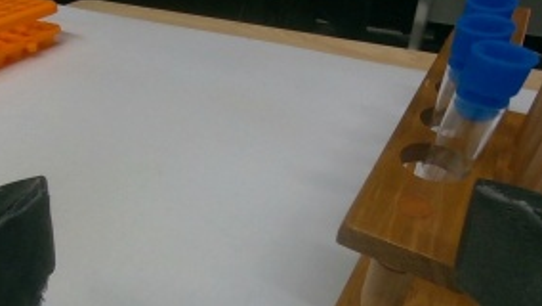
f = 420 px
With the wrist camera held in place, toward which side should the blue-capped test tube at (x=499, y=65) be moved to centre it horizontally in the image? Format: JSON
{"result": "left"}
In the robot's view, is the blue-capped test tube narrower than 2.8 cm? Format: JSON
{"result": true}
